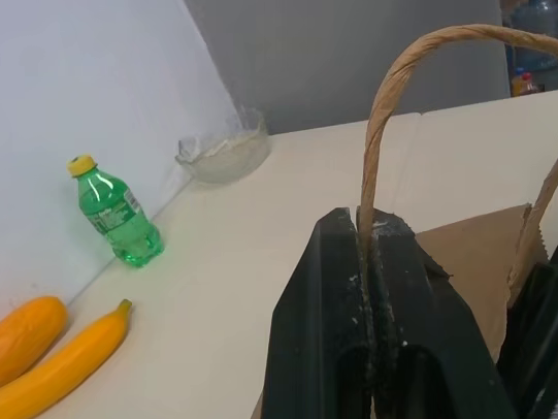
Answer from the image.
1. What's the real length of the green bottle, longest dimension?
16.4 centimetres.
